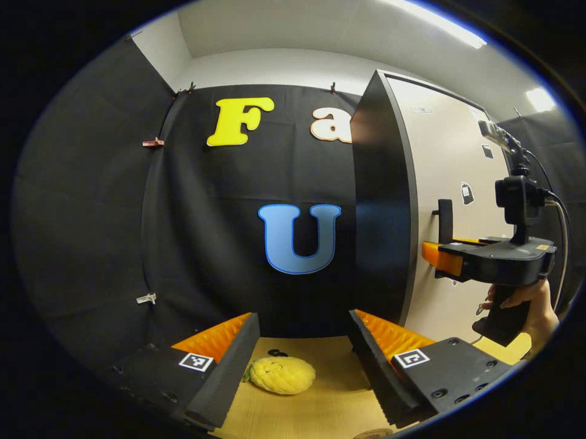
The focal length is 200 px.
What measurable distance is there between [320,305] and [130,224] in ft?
2.787

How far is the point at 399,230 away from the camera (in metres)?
0.325

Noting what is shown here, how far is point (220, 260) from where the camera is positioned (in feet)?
2.321

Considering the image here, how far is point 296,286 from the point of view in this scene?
73.5cm

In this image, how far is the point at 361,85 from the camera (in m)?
0.931

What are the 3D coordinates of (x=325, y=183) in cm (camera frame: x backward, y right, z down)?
(-79.0, 13.3, -16.9)

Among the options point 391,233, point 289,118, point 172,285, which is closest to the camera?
point 391,233

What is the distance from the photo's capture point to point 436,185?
281mm

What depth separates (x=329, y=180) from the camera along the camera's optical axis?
0.795m

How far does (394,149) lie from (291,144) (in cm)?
55.2

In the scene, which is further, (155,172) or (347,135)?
(347,135)

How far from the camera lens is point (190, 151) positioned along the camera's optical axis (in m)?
0.727

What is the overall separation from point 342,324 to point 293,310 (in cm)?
24.1

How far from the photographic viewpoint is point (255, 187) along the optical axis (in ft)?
2.467

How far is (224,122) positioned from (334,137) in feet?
1.725

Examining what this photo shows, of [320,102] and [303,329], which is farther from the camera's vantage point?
[320,102]

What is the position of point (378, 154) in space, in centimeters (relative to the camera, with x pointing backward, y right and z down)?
(-41.5, 20.4, -17.9)

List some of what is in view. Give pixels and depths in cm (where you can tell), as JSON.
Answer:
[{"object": "wooden table", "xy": [331, 402]}, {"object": "yellow plush toy", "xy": [282, 374]}, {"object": "coaster", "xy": [373, 433]}, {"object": "handle", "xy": [445, 219], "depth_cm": 24.3}, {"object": "cabinet", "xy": [383, 201], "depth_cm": 40.4}]
